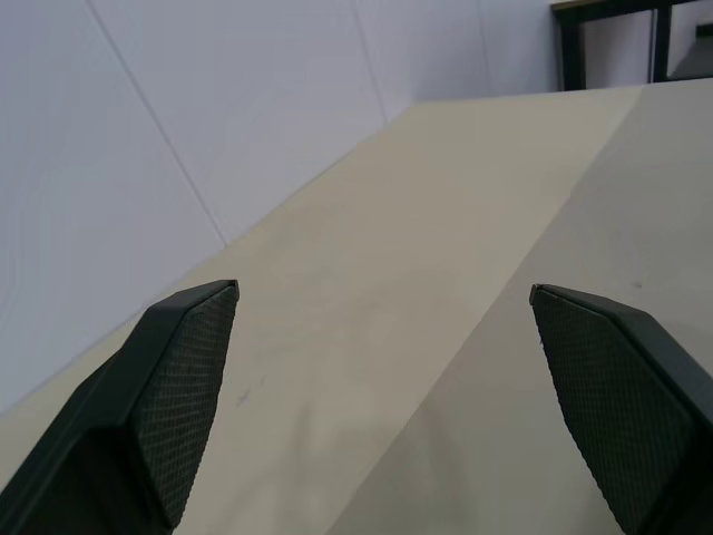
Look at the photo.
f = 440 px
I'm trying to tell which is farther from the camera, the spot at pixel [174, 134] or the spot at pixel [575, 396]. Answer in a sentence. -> Of the spot at pixel [174, 134] and the spot at pixel [575, 396], the more distant from the viewpoint is the spot at pixel [174, 134].
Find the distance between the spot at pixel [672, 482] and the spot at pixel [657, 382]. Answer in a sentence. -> Measured in 3D, the distance from the spot at pixel [672, 482] to the spot at pixel [657, 382] is 13 mm.
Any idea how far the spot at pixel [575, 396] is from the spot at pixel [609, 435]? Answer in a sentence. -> The spot at pixel [575, 396] and the spot at pixel [609, 435] sit about 12 mm from each other.
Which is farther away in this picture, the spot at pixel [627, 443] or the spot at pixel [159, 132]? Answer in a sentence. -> Of the spot at pixel [627, 443] and the spot at pixel [159, 132], the one sitting further away is the spot at pixel [159, 132].
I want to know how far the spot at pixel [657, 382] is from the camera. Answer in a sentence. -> The spot at pixel [657, 382] appears at a camera distance of 64 mm.
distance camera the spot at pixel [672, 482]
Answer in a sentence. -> The spot at pixel [672, 482] has a depth from the camera of 61 mm.
